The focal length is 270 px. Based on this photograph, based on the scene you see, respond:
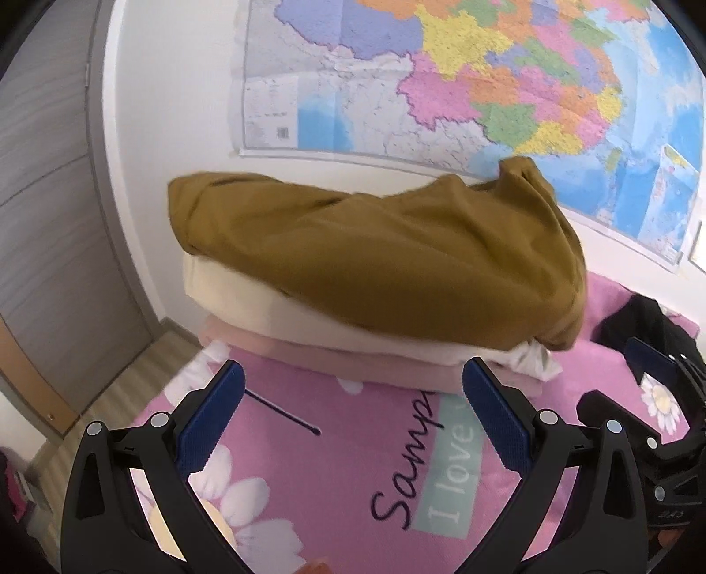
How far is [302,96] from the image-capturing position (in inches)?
14.78

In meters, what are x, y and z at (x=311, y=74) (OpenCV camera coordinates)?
(-0.074, -0.350, 0.349)

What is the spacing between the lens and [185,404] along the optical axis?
0.223ft

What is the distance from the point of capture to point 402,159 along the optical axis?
386mm

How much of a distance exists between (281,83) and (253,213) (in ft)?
1.140

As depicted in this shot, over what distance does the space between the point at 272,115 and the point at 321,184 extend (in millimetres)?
167

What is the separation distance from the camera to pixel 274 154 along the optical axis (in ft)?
1.490

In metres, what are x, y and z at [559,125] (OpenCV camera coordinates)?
(0.296, -0.233, 0.258)

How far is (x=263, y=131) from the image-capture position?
0.436 metres

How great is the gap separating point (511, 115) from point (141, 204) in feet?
3.445

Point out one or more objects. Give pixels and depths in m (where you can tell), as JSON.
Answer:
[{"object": "pink bedspread", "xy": [353, 464]}, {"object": "mustard-brown garment", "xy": [375, 256]}, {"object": "large coloured map", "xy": [486, 88], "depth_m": 0.278}, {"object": "wood floor", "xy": [110, 398]}]

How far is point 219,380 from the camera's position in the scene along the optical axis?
8.3 cm

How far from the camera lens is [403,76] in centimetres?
31.0

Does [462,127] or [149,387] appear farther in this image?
[149,387]

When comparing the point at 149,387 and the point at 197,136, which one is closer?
the point at 197,136

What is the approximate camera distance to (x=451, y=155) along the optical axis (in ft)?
1.165

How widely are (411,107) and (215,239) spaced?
32.9 centimetres

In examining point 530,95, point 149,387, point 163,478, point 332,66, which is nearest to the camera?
point 163,478
